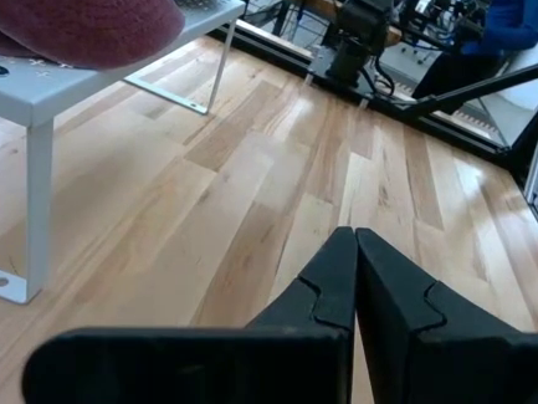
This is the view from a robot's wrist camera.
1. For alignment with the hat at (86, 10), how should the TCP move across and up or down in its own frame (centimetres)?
11.8 cm to the left / 6.8 cm up.
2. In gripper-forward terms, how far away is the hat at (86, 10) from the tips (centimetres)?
10.5 cm.
